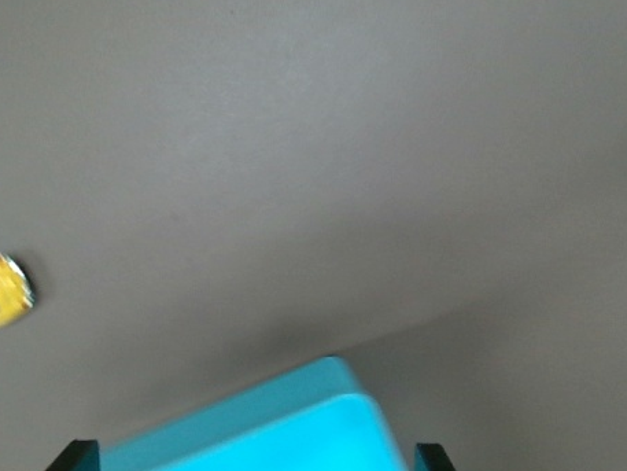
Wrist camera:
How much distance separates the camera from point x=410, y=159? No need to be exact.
389 millimeters.

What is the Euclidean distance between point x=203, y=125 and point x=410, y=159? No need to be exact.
roughly 150 millimeters

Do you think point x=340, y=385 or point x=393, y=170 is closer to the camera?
Point x=340, y=385 is nearer.

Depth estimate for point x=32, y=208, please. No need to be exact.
Looks like 374 millimeters.

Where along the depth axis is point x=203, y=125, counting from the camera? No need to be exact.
About 378 millimeters from the camera.

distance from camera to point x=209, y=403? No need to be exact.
Maybe 395 millimeters.

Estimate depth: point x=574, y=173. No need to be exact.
398 millimeters or so.

